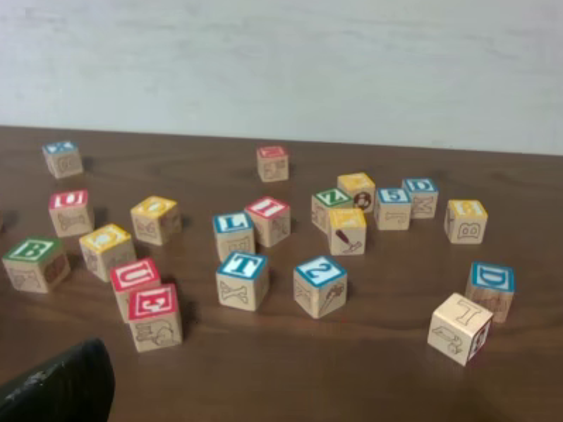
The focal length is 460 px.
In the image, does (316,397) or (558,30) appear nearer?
(316,397)

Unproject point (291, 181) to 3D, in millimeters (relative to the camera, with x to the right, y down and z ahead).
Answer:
(13, -33, 522)

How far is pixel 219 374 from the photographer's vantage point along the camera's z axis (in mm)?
299

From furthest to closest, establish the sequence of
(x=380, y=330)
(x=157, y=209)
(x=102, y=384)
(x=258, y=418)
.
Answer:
(x=157, y=209) → (x=380, y=330) → (x=258, y=418) → (x=102, y=384)

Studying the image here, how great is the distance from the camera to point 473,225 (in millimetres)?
396

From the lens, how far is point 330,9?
0.534 meters

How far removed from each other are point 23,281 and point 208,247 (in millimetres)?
140

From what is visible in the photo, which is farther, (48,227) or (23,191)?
(23,191)

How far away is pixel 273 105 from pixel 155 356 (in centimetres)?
38.0

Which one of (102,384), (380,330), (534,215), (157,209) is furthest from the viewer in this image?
(534,215)

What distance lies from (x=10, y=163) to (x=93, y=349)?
57.0cm

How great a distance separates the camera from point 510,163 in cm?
55.4

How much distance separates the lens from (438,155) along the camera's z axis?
57.5 cm

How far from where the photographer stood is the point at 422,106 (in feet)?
1.875

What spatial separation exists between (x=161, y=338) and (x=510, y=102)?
489 millimetres

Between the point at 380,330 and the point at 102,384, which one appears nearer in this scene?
the point at 102,384

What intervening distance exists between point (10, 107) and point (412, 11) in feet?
1.800

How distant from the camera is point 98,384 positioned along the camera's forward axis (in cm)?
9.2

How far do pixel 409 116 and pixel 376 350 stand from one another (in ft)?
1.197

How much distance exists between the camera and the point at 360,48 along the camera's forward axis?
549 millimetres

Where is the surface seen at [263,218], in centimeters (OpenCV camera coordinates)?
(-1.4, 0.6, 40.5)

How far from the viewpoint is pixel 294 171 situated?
543 millimetres

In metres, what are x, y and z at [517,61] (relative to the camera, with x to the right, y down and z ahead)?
(0.286, -0.182, 0.524)
